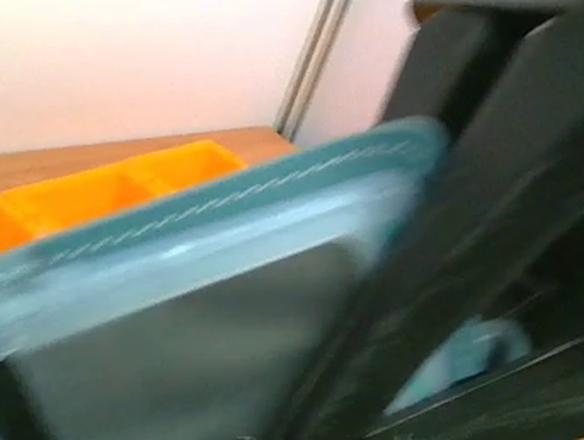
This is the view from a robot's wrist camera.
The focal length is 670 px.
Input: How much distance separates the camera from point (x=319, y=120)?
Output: Point (x=319, y=120) sits about 95.5 cm away.
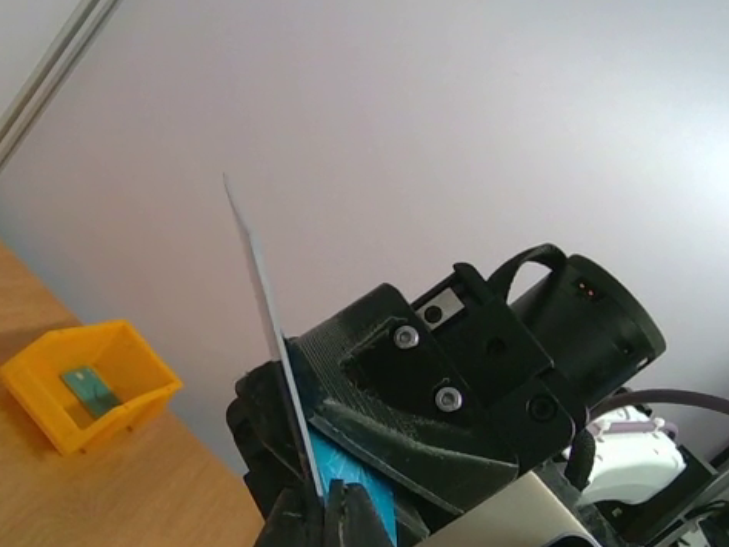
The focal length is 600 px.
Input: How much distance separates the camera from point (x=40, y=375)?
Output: Point (x=40, y=375) sits about 65.0 cm away.
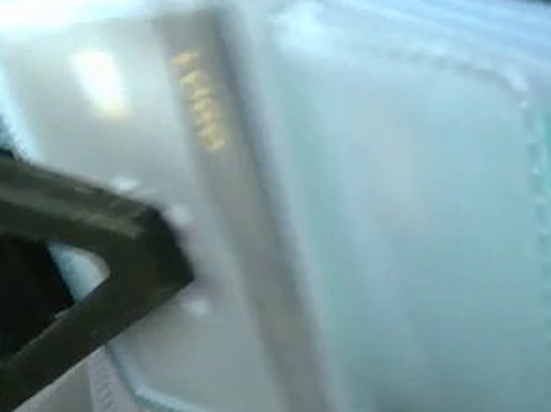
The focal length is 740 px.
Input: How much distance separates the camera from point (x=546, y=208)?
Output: Point (x=546, y=208) sits about 7.2 cm away.
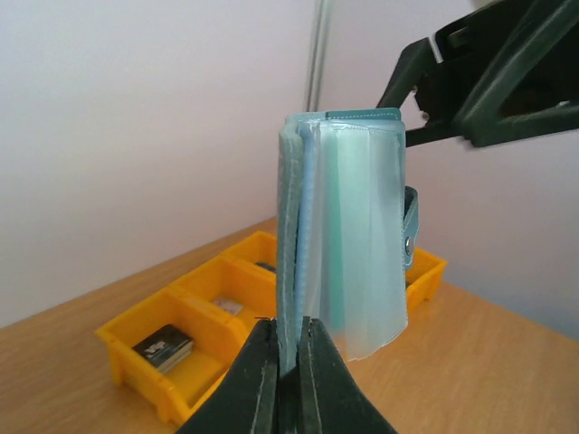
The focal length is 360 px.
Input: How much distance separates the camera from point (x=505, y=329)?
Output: Point (x=505, y=329) sits about 63.4 cm away.
